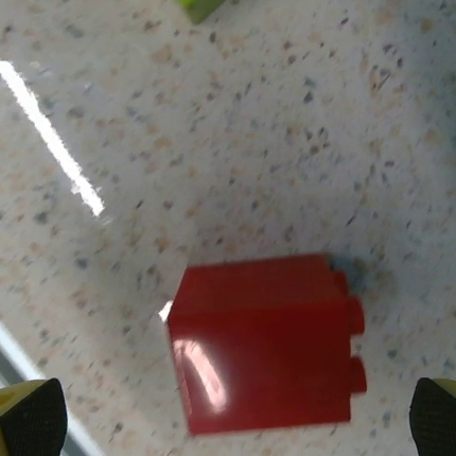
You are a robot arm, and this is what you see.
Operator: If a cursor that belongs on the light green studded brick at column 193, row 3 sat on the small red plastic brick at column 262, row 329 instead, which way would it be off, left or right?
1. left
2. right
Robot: 2
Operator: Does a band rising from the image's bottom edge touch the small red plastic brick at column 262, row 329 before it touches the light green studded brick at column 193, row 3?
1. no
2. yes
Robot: 2
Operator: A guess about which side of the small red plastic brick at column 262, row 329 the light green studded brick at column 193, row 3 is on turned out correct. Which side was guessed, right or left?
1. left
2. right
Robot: 1
